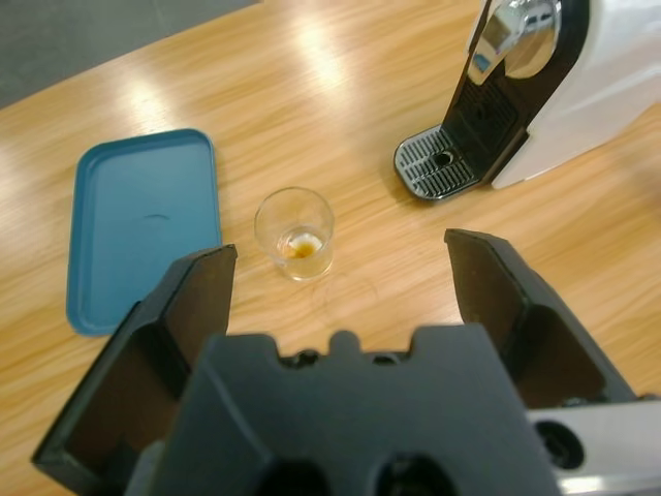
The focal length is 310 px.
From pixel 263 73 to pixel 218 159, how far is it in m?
0.137

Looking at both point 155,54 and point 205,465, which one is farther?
point 155,54

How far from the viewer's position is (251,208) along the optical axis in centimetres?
35.8

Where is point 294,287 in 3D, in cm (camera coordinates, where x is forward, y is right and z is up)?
(33.3, -4.6, -2.2)

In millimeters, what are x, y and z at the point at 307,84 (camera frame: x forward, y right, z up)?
(400, -39, 239)

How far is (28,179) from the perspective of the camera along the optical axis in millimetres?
378

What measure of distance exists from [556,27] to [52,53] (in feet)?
7.033

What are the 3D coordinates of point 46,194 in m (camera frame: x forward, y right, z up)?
(0.372, -0.358, 0.090)

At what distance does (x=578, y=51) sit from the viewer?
0.617 ft

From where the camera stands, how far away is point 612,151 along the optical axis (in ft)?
1.190

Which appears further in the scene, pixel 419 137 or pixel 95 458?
pixel 419 137

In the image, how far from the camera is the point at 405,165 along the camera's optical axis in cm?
33.9

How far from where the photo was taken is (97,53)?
140.2 centimetres

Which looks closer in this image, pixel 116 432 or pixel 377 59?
pixel 116 432

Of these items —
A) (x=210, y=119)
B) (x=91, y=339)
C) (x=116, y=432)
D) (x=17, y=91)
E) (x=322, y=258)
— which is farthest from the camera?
(x=17, y=91)

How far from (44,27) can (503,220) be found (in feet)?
7.657

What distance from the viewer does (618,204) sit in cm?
34.6

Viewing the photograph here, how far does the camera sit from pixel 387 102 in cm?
38.9

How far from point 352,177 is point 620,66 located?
0.242 meters

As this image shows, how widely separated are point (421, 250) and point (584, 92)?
0.184 m

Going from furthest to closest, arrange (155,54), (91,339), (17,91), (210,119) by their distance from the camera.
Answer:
(17,91) → (155,54) → (210,119) → (91,339)

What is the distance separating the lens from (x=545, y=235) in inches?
13.35

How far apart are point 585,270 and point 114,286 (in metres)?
0.513
